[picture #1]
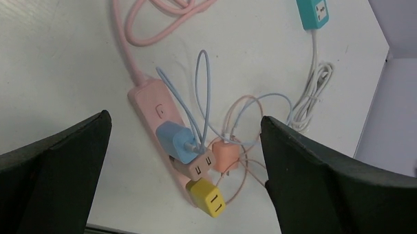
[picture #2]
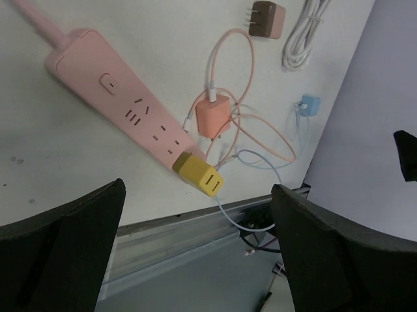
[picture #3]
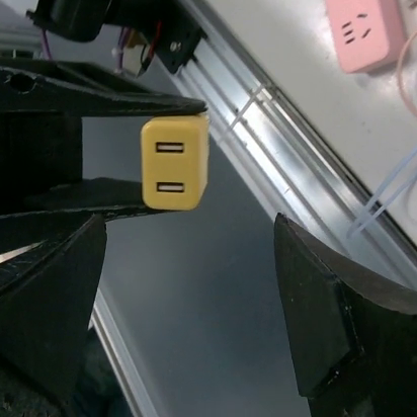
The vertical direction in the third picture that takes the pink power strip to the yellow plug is down.
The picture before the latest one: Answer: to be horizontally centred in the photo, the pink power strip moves right.
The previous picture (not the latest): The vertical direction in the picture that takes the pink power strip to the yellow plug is down.
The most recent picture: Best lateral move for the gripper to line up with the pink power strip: right.
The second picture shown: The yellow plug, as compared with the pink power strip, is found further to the right in the image.
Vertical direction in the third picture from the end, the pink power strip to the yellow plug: down.
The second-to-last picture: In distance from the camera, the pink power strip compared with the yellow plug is closer.
